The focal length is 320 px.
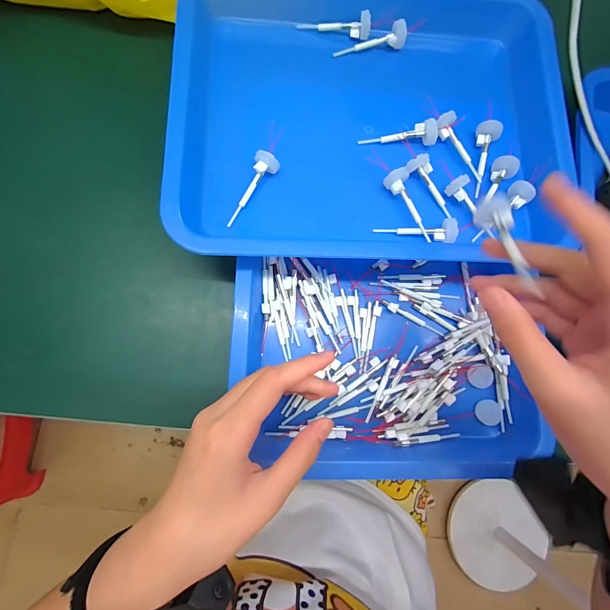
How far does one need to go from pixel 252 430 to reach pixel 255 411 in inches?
0.40

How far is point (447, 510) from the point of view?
3.126 ft

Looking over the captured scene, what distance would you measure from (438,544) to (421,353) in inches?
39.80

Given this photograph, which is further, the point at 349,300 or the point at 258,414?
the point at 349,300

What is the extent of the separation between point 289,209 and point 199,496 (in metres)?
0.21

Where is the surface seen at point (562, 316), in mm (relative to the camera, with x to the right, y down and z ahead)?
(147, 6, 182)

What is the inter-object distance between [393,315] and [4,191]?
45.0cm

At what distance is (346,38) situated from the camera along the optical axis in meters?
0.30

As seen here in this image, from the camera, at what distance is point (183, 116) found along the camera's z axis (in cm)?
24.5

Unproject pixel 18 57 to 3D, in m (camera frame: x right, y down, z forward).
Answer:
(-0.300, -0.260, 0.333)

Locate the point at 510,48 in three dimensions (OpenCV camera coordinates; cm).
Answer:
(19.3, -24.2, 29.9)

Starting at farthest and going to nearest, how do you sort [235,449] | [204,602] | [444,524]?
[444,524] → [204,602] → [235,449]

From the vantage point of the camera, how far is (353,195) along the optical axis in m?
0.28

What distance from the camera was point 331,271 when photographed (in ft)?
0.95

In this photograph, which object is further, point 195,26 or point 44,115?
point 44,115

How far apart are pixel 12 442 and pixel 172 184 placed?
0.95 metres

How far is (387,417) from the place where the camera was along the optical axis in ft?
0.89

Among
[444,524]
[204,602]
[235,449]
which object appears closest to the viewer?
[235,449]

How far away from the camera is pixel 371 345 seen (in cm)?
28.2

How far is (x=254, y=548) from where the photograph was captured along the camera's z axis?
361 mm

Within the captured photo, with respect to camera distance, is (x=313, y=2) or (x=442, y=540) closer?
(x=313, y=2)

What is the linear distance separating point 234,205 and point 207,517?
0.22 metres

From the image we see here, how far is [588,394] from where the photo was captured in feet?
0.45
